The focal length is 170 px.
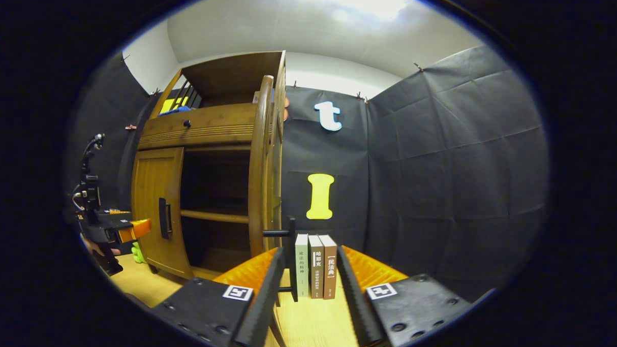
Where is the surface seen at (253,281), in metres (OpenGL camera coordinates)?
(-0.035, -0.078, -0.078)

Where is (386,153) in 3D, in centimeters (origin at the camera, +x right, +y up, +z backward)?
(52.8, 15.6, -100.7)

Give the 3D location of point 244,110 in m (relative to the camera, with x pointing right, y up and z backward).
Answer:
(-0.201, 0.226, -0.452)

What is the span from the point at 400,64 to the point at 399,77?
339mm

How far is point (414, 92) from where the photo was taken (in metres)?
0.759

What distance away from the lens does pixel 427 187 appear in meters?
0.671

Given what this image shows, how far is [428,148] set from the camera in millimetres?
689

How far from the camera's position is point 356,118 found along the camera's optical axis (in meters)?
1.233

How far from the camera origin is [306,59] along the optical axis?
1.734m

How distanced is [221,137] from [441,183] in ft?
3.044

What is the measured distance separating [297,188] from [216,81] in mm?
938

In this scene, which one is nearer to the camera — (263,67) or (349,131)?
(263,67)

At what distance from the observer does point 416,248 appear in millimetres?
638

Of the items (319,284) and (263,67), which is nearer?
(319,284)

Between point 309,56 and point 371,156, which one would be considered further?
point 309,56

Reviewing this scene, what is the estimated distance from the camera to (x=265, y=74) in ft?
2.376

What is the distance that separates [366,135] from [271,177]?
996 mm

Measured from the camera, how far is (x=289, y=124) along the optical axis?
1.119m

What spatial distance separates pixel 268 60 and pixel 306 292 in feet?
3.911

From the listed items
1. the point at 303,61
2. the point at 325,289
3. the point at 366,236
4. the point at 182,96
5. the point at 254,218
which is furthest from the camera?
the point at 303,61

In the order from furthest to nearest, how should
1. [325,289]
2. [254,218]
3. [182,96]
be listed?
[182,96] > [325,289] > [254,218]

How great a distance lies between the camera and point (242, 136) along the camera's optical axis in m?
0.428

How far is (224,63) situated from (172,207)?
80.1cm
